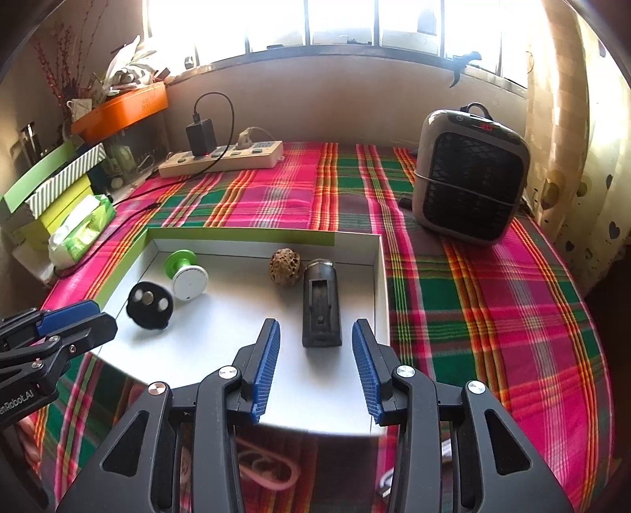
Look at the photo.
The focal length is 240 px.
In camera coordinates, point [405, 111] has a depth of 39.7 cm.
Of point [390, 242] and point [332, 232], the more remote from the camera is point [390, 242].
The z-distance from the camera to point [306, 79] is 39.2 cm.
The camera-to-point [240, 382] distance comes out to 7.4 cm.
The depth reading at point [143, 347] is 15.8 cm.
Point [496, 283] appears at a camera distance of 19.0 cm.
